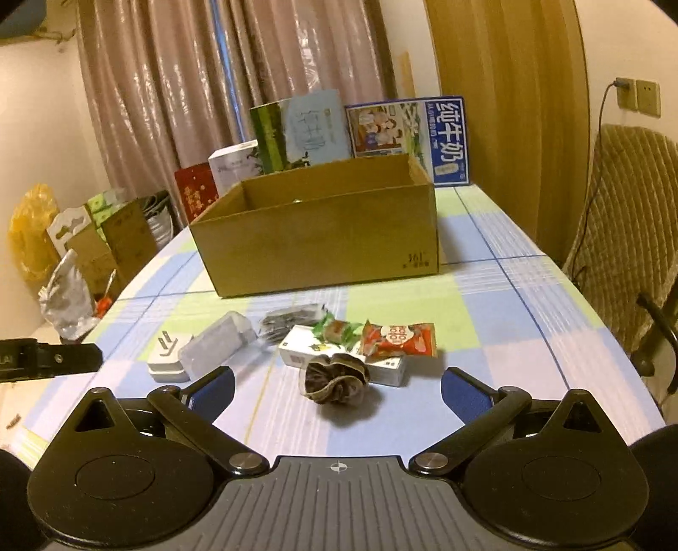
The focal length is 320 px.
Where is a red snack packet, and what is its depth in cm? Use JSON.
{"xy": [398, 339], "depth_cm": 27.6}
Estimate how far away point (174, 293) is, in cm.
52.8
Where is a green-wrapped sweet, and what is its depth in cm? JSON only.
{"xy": [336, 329], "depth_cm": 30.7}
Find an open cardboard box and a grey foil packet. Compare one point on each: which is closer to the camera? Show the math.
Open cardboard box: pixel (321, 250), depth ≈ 41.8 cm
Grey foil packet: pixel (293, 319), depth ≈ 36.5 cm
Comparison: 36.5 < 41.8
Closer: grey foil packet
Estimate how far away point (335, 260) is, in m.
0.425
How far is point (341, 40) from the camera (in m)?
1.230
